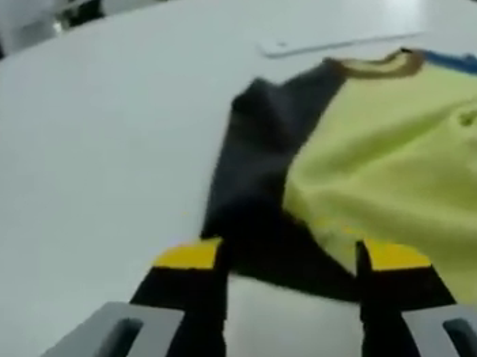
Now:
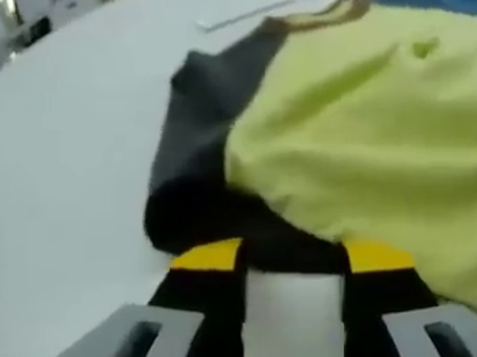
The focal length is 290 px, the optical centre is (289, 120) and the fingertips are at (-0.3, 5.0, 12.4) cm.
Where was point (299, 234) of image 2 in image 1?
[335, 266]
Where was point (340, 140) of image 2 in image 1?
[385, 190]
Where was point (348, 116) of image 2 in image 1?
[395, 169]
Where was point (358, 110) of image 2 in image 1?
[404, 166]
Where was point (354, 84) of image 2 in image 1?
[403, 140]
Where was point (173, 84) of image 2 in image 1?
[234, 106]
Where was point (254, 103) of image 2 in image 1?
[311, 142]
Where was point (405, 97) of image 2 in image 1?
[446, 160]
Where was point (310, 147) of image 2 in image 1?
[358, 193]
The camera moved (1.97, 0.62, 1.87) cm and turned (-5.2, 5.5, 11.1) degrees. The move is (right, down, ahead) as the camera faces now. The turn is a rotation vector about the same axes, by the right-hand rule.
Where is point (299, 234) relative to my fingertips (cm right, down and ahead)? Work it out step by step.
Match in image 1: (335, 266)
Lens distortion: too large to triangulate
Depth ≈ 12.6 cm
Right of the camera ≈ 0.5 cm
Down from the camera ≈ 5.2 cm
Offset = (right, down, depth) - fingertips = (0.5, 5.2, 12.6) - (-0.3, 5.0, 12.4) = (0.8, 0.2, 0.2) cm
Between the fingers? yes
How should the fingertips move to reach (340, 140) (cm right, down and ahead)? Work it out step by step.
Match in image 1: (385, 190)
Lens distortion: too large to triangulate
Depth ≈ 14.7 cm
Right of the camera = (x - centre x) × depth / focal length = (340 - 289) × 14.7 / 290 = 2.6 cm
Down from the camera = (y - centre y) × depth / focal length = (140 - 120) × 14.7 / 290 = 1.0 cm
Offset = (right, down, depth) - fingertips = (2.6, 1.0, 14.7) - (-0.3, 5.0, 12.4) = (2.9, -4.0, 2.3) cm
Between the fingers? no
